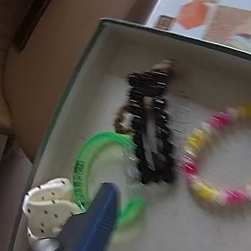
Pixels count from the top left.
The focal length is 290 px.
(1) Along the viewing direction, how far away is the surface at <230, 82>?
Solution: Approximately 7.5 in.
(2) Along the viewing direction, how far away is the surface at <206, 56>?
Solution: Approximately 7.5 in.
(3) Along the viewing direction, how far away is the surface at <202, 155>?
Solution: Approximately 7.7 in.
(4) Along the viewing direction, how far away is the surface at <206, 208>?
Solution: Approximately 7.3 in.
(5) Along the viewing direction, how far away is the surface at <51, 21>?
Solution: Approximately 24.7 in.
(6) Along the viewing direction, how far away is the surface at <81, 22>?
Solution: Approximately 21.6 in.
